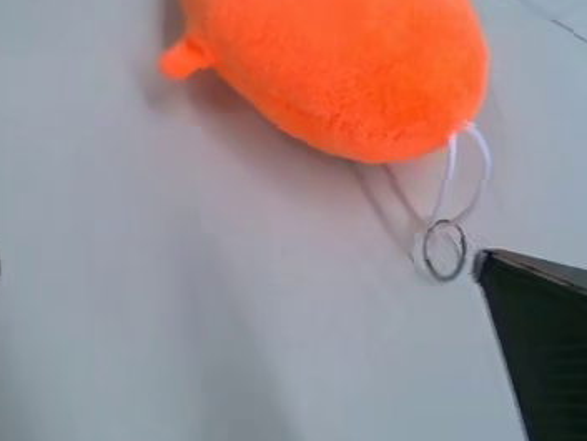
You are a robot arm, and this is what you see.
Question: Is pixel x=213, y=273 farther from the camera than pixel x=404, y=192, or is it the other way around?
Answer: pixel x=404, y=192

Question: Please tell me the depth of pixel x=311, y=230 as seen from the camera. Answer in mm.
Answer: 185 mm

Question: Measure pixel x=213, y=273 to pixel x=350, y=89, straight line. Answer in mm.
Answer: 60 mm

Question: Distance from camera to pixel x=296, y=112 minus distance to pixel x=524, y=388: what is it in mm?
Answer: 86 mm

Question: More than 300 mm between the camera and pixel x=350, y=89? Yes or no?
Answer: no

Question: Could you tell me how far apart pixel x=311, y=230 and pixel x=404, y=192 really are in mm?
Answer: 32 mm

Question: What is the distance between pixel x=296, y=112 and pixel x=163, y=104, measured point to point in mm?
Answer: 40 mm

Question: I need to know if pixel x=163, y=104 is closer than 300 mm to the camera. Yes or no?
Answer: yes

